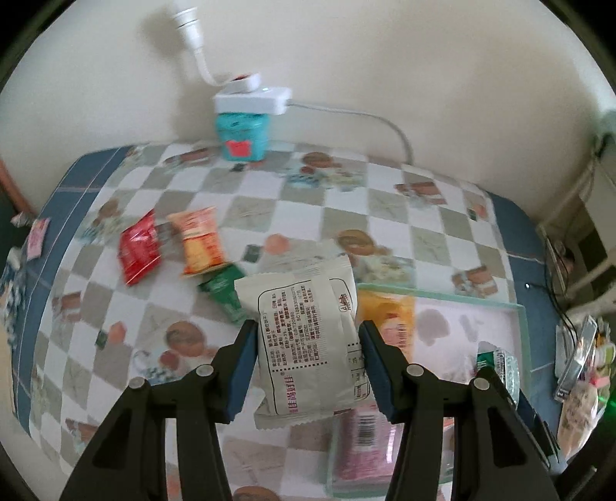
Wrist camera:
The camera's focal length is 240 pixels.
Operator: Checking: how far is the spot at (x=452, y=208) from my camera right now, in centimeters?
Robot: 36.3 cm
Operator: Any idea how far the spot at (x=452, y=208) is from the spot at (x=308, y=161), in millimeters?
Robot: 274 mm
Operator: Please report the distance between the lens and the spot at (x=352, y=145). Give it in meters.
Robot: 0.395 m
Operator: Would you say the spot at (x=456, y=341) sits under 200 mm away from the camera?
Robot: no
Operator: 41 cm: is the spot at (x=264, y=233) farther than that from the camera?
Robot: no
